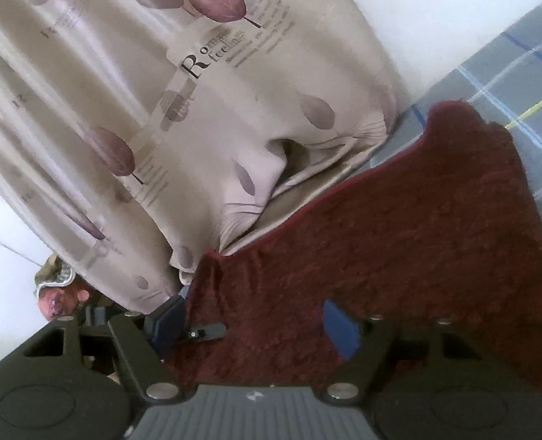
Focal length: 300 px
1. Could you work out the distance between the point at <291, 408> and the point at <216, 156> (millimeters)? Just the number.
659
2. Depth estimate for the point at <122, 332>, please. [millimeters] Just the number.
76
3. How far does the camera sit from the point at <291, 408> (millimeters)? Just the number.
51
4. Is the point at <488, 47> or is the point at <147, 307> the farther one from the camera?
point at <147, 307>
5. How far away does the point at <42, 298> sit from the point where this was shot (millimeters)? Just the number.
1122
